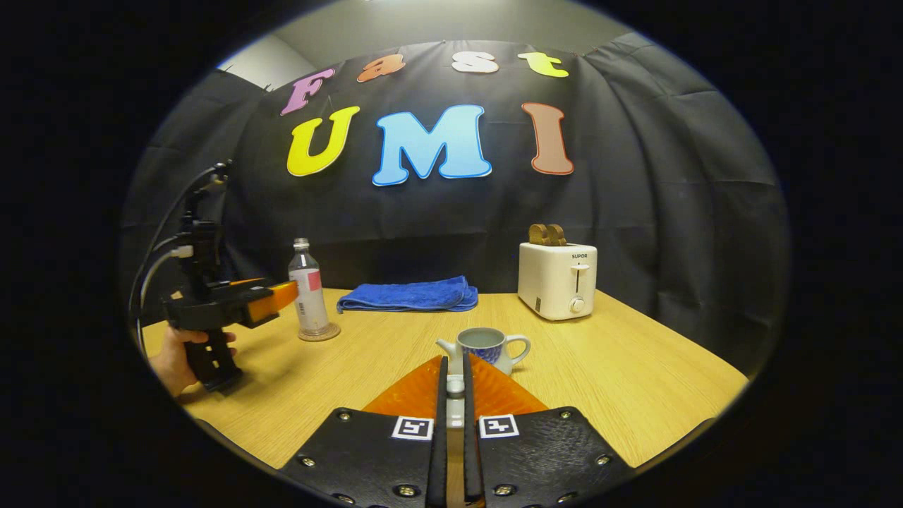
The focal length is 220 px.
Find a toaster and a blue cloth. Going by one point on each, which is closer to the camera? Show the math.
Toaster: pixel (556, 267), depth ≈ 39.2 cm
Blue cloth: pixel (443, 295), depth ≈ 55.3 cm
Compare the depths: 39.2 < 55.3
Closer: toaster
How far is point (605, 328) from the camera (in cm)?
34.2
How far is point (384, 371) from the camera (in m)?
0.269
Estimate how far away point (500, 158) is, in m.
0.596
